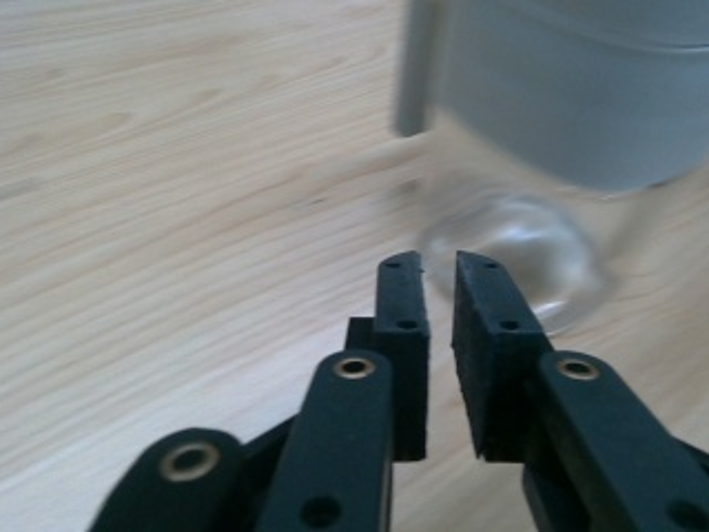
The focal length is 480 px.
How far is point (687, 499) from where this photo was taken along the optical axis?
4.5 centimetres

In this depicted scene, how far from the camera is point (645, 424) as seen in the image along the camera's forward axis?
0.056 metres

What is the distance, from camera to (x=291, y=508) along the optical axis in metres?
0.047

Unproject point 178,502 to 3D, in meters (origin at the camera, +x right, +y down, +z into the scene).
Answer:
(-0.018, 0.024, 0.050)

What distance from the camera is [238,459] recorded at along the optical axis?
56 mm

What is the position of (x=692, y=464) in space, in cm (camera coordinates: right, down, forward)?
(3.7, 2.2, 5.0)

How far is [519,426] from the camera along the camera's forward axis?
0.254 feet

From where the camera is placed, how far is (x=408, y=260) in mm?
122

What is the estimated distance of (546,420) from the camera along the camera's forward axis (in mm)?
65

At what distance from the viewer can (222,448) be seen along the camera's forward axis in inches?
2.28

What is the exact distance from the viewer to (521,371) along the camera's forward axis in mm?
75
